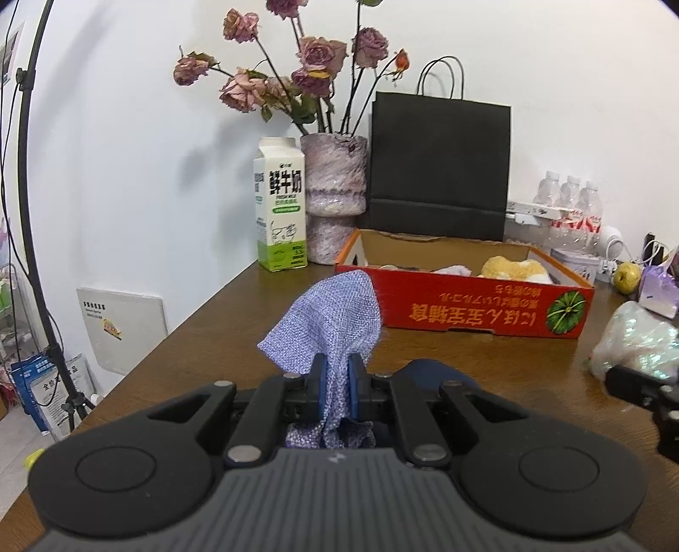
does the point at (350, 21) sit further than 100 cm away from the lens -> no
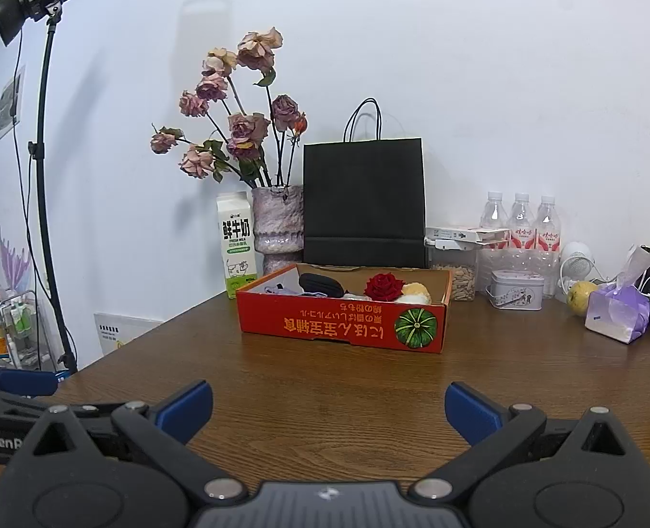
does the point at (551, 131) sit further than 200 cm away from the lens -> no
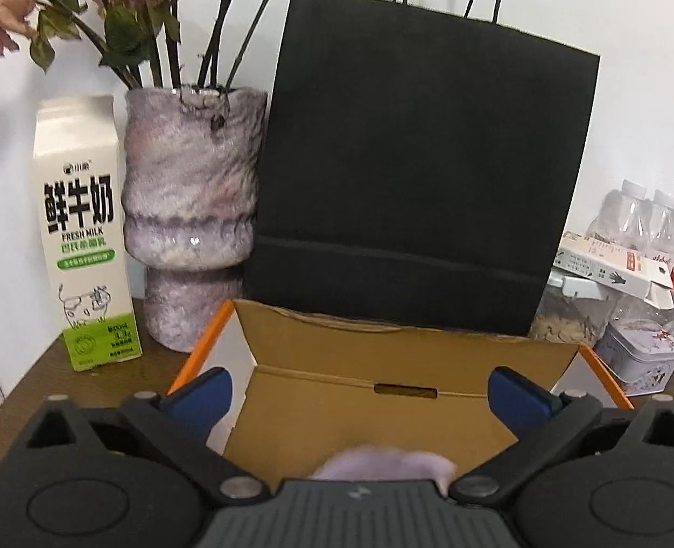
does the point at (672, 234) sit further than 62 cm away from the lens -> no
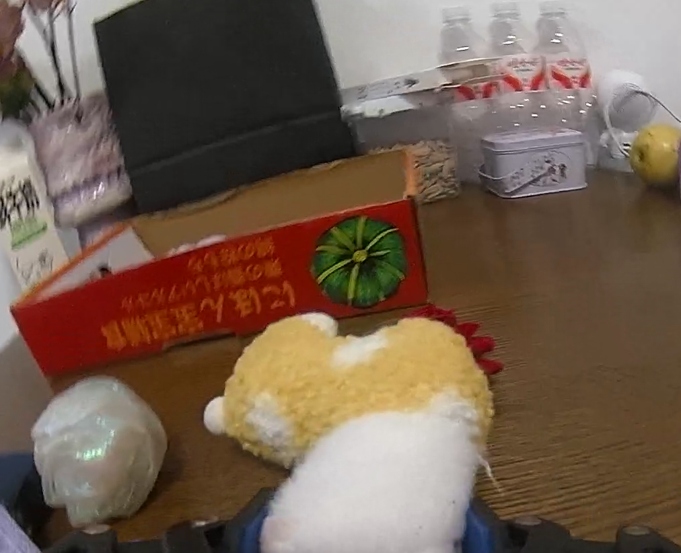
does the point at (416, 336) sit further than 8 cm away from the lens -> yes
